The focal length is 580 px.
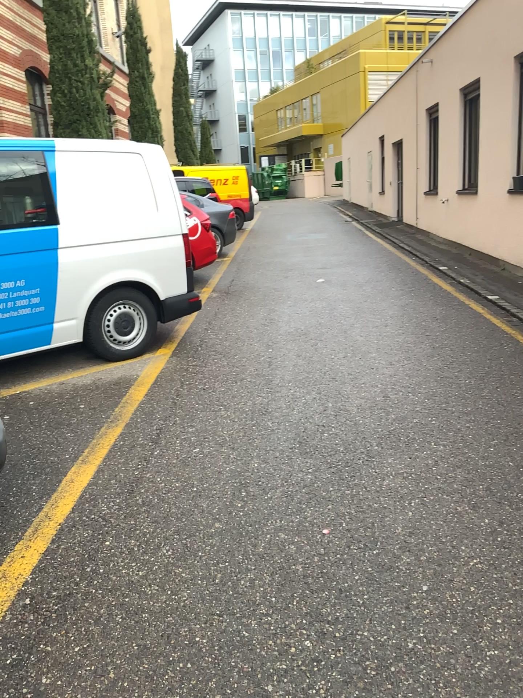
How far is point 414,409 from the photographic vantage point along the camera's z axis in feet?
12.7

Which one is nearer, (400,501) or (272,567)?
(272,567)

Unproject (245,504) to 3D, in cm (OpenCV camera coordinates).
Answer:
(-7, 79, 282)

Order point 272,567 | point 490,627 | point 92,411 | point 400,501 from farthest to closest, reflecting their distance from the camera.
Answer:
1. point 92,411
2. point 400,501
3. point 272,567
4. point 490,627

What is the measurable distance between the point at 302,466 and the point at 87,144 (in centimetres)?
333

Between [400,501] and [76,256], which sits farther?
[76,256]

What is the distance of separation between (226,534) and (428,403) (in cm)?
194

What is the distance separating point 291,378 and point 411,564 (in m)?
2.31

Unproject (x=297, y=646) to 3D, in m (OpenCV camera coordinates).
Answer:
(0.12, 1.02, 1.95)

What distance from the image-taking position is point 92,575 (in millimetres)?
2334

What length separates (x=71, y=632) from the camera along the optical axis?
2.05 m

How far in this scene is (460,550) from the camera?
2.40m

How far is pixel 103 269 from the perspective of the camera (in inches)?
194

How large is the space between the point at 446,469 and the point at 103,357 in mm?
3068

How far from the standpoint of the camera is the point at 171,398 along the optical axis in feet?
13.9

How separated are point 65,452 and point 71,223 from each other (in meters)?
2.06

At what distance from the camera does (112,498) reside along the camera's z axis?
2.89m

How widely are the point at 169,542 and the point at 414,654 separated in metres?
1.11

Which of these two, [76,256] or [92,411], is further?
[76,256]

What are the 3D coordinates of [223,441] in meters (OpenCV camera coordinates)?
(-0.22, 0.61, 3.51)

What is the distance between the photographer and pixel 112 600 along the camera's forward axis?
2195mm

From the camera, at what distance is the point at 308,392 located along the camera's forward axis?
13.9 ft

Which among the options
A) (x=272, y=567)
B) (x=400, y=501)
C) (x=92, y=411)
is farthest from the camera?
(x=92, y=411)
